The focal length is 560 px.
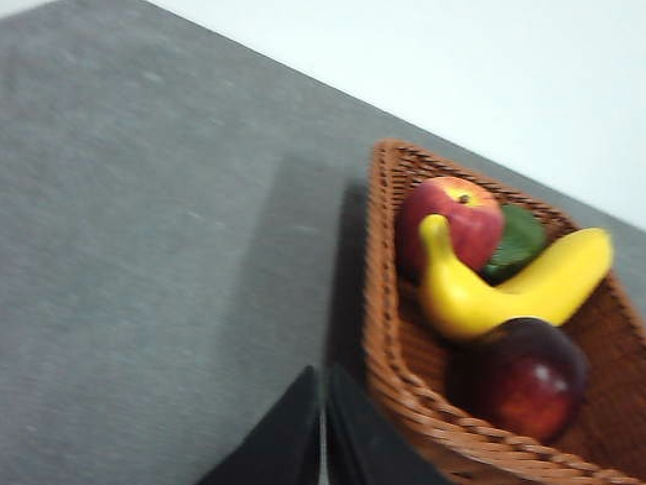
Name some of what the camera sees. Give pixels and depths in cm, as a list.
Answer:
- banana (500, 290): 35.1 cm

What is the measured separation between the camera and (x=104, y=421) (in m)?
0.22

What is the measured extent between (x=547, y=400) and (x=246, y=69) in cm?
48.8

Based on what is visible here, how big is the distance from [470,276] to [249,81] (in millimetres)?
382

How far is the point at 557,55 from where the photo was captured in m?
0.67

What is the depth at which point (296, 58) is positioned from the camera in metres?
0.69

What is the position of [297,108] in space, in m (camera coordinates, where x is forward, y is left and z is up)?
(0.597, 0.027, 0.143)

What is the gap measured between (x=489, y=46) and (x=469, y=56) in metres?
0.02

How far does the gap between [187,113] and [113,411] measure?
0.999ft

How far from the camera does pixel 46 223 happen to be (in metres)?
0.30

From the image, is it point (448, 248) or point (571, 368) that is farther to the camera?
point (448, 248)

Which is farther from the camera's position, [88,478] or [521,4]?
[521,4]

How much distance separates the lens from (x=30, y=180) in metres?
0.32

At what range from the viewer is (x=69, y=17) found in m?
0.53

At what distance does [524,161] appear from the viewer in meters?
0.75

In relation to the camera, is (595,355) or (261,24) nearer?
(595,355)

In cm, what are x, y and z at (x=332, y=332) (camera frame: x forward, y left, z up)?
(32.3, -0.5, -5.2)

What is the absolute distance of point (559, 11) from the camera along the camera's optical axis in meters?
0.64
